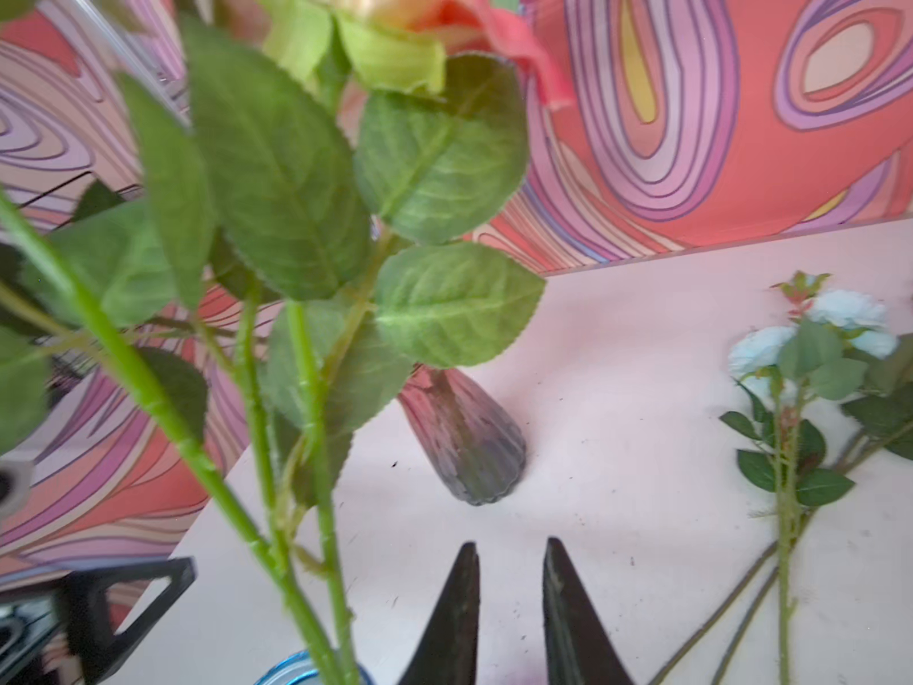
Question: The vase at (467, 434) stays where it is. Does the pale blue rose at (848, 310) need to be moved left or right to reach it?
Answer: Left.

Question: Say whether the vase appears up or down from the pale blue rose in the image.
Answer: Down.

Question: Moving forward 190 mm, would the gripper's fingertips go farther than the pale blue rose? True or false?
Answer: False.

